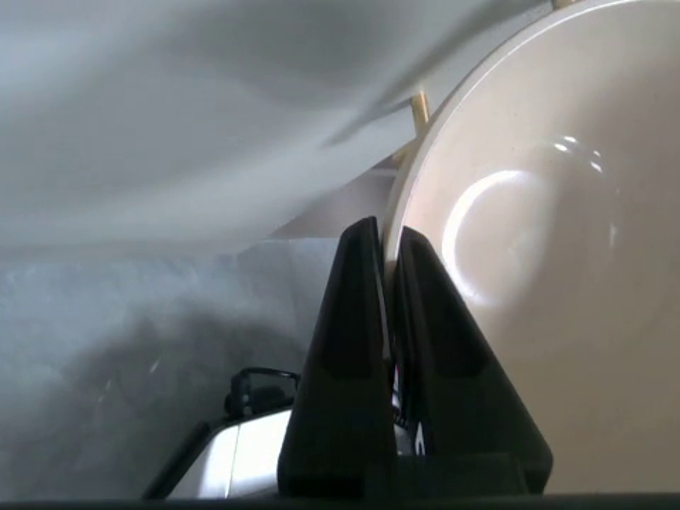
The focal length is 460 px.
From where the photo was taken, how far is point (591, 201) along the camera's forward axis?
0.167m

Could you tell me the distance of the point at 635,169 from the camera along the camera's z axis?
0.525ft

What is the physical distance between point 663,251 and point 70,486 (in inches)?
28.89

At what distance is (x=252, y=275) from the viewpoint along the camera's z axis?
0.783m

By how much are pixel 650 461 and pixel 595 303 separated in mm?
55

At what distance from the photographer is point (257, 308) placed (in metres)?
0.781

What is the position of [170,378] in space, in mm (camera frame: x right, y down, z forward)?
(-255, 187, 700)

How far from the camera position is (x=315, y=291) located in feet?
2.754

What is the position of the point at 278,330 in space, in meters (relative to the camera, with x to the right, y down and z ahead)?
(-0.105, 0.129, 0.793)

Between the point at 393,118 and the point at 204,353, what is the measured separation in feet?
1.855

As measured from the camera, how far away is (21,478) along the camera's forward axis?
59.9 cm

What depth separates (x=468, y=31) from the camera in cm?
20.2

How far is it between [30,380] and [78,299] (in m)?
0.119

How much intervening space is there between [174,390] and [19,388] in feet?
0.645

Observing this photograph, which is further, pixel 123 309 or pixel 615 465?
pixel 123 309

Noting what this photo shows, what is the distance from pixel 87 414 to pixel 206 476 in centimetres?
26.2

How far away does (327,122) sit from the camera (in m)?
0.270

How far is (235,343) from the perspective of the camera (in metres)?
0.755

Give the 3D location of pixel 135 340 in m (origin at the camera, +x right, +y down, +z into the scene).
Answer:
(-0.300, 0.126, 0.684)

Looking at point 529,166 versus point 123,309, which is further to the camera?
point 123,309

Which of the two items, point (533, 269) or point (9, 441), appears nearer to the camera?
point (533, 269)
